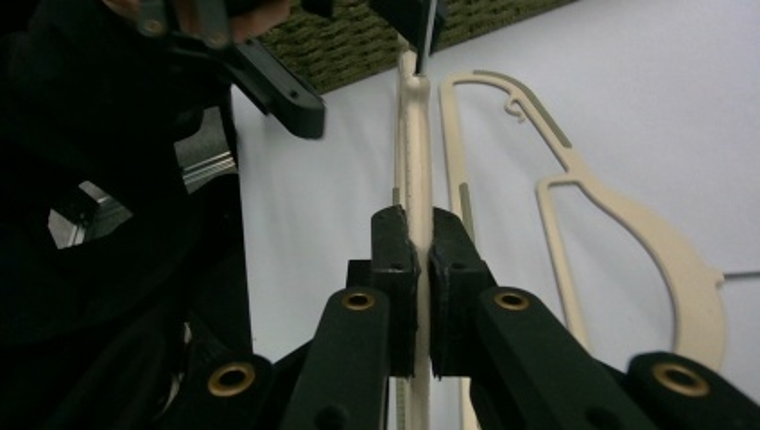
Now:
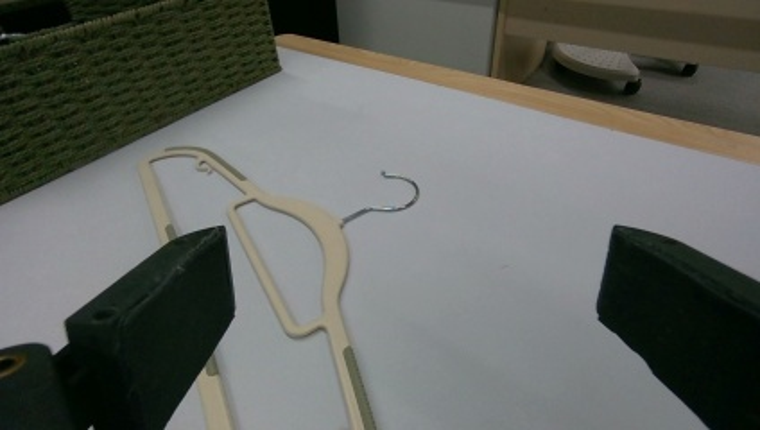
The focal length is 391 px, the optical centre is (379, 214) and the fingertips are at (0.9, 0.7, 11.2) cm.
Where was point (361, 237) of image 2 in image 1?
[748, 320]
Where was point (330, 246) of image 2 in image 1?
[693, 314]
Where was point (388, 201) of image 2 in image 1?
out of view
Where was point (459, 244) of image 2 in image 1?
out of view
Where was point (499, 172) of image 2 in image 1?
out of view
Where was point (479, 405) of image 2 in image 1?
out of view
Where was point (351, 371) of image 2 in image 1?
out of view
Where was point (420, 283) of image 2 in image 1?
out of view
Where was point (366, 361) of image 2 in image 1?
out of view
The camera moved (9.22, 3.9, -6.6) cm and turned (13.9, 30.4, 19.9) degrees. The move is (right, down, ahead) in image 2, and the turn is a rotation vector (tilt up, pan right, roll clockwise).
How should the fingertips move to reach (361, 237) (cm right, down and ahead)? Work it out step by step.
Same point in image 1: (748, 320)
Lens distortion: small
With the camera's turn undone = (748, 320) rotated by (-13.9, -30.4, -19.9) degrees = (504, 309)
Parallax in x = 504 - 361 = 143 px
Pixels from centre = 504 - 379 = 125 px
Depth = (focal length × move right - pixels from centre × move ahead) / parallax = (391 × 9.22 - 125 × (-6.6)) / 143 = (3605.02 - (-825)) / 143 = 4430.02 / 143 = 31.0 cm
Right of the camera = (x - centre x) × depth / focal length = (361 - 379) × 31.0 / 391 = -1.4 cm
Down from the camera = (y - centre y) × depth / focal length = (237 - 214) × 31.0 / 391 = 1.8 cm
From the fingertips = (right, down, depth) - fingertips = (-1.4, 1.8, 31.0) - (0.9, 0.7, 11.2) = (-2.3, 1.1, 19.8) cm
Between the fingers? no
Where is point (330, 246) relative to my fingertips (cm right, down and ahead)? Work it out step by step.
Same point in image 1: (693, 314)
Lens distortion: small
With the camera's turn undone = (693, 314) rotated by (-13.9, -30.4, -19.9) degrees = (473, 322)
Parallax in x = 473 - 330 = 143 px
Pixels from centre = 473 - 379 = 94 px
Depth = (focal length × move right - pixels from centre × move ahead) / parallax = (391 × 9.22 - 94 × (-6.6)) / 143 = (3605.02 - (-620.4)) / 143 = 4225.42 / 143 = 29.5 cm
Right of the camera = (x - centre x) × depth / focal length = (330 - 379) × 29.5 / 391 = -3.7 cm
Down from the camera = (y - centre y) × depth / focal length = (246 - 214) × 29.5 / 391 = 2.4 cm
From the fingertips = (right, down, depth) - fingertips = (-3.7, 2.4, 29.5) - (0.9, 0.7, 11.2) = (-4.6, 1.7, 18.3) cm
Between the fingers? no
